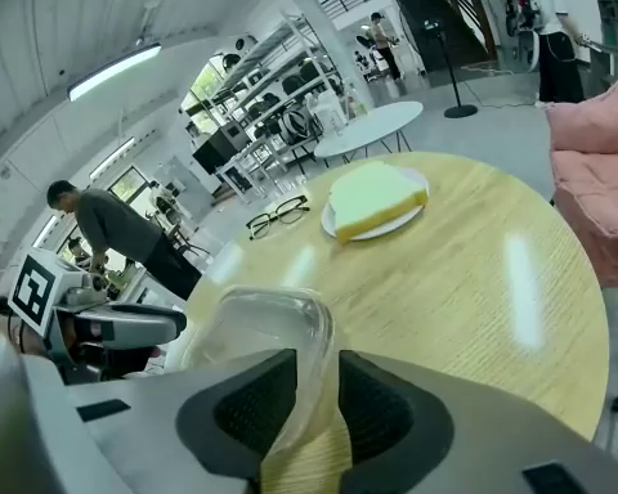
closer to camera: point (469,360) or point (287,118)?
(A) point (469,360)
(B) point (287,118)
(A)
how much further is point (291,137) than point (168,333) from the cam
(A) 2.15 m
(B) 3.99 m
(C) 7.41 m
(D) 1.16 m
(A)
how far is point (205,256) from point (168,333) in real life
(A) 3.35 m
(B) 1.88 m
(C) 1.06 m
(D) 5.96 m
(A)
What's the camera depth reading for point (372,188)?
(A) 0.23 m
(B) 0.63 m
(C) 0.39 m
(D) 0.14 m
(A)
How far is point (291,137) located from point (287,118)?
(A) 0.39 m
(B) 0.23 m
(B)
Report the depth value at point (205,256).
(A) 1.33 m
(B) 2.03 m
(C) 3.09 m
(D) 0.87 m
(C)
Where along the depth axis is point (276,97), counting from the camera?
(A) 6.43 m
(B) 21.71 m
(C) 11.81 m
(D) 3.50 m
(D)
